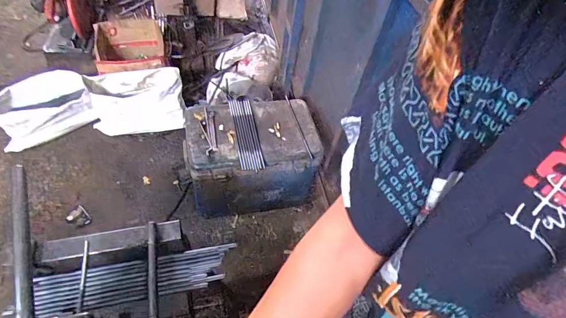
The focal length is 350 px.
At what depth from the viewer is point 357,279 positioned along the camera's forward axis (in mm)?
343

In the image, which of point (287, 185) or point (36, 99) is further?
point (36, 99)

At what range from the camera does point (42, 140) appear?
1.682m

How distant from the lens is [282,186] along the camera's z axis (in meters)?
1.437

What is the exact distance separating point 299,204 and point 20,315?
1237 mm

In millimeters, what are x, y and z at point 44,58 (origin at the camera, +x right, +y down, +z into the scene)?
(-1408, -595, 2043)

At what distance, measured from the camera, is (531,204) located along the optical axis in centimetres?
19.2

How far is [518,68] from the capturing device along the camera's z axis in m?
0.189

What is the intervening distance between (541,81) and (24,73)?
8.018 feet

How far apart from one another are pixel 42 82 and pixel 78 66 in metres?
0.663

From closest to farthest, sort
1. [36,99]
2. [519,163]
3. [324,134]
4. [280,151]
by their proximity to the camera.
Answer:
[519,163]
[280,151]
[324,134]
[36,99]

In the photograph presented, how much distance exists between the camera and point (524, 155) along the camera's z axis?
0.190 meters

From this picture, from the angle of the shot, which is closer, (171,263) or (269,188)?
(171,263)

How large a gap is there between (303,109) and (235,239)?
632mm

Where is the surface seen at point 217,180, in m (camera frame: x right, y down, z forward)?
(-0.242, 0.079, 1.273)

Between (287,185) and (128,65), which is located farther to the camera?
(128,65)

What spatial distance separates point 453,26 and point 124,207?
1.553m

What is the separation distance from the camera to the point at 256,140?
4.239 feet

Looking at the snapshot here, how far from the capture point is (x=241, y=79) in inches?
70.20

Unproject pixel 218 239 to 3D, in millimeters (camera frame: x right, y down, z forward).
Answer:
(-272, 342, 1470)

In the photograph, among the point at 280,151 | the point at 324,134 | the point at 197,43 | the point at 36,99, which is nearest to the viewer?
the point at 280,151

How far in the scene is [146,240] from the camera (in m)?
0.651

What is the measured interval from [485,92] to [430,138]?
0.159 feet
